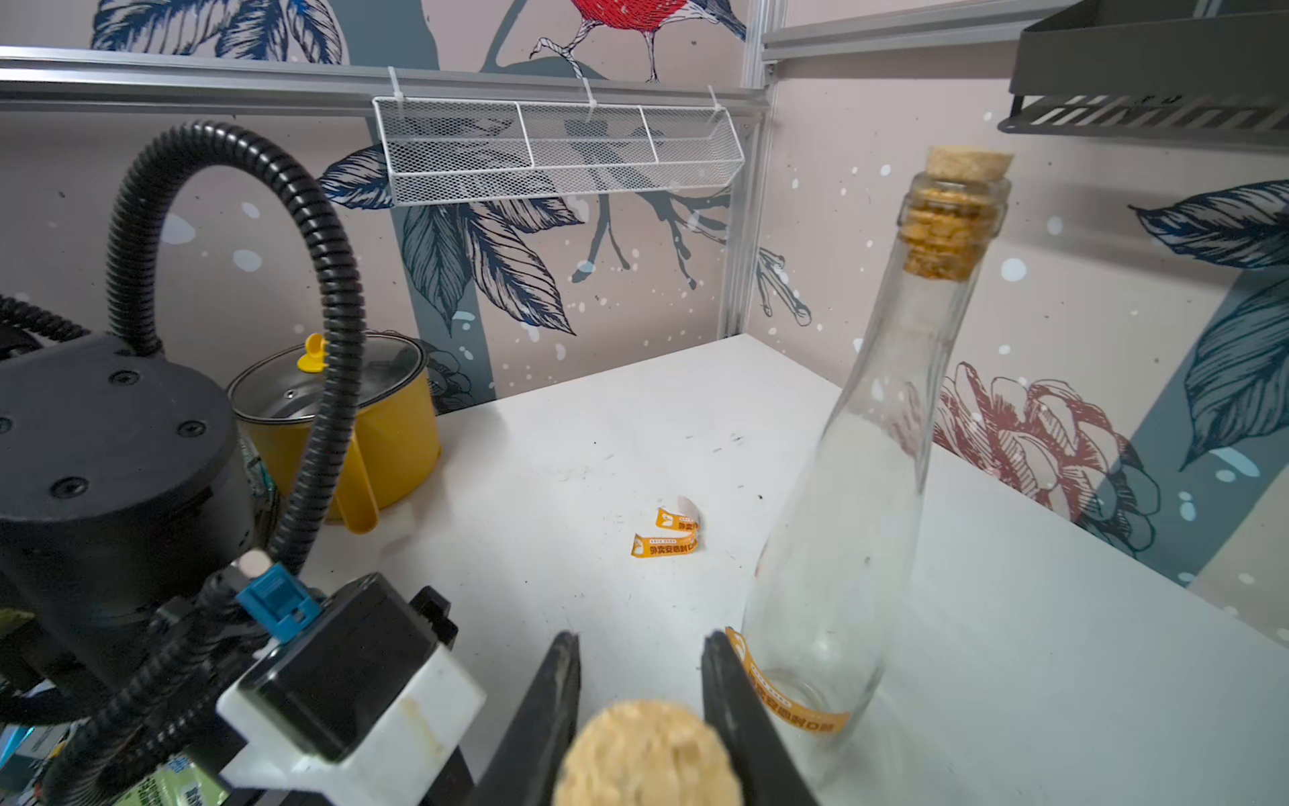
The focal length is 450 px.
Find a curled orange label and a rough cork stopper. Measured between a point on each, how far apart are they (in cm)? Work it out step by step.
Curled orange label: at (803, 717), depth ≈ 23.4 cm
Rough cork stopper: at (646, 753), depth ≈ 6.6 cm
Gap in the image plane ≈ 13.4 cm
Depth gap = 23.4 - 6.6 = 16.8 cm
Straight-line distance = sqrt(gap in the image plane^2 + depth gap^2) = sqrt(13.4^2 + 16.8^2) = 21.5 cm
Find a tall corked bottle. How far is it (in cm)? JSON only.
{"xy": [821, 616], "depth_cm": 20.8}
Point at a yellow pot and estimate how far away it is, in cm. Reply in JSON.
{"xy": [275, 393], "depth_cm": 42.3}
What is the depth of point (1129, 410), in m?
0.438
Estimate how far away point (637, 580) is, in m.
0.402
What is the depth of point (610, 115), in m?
0.577
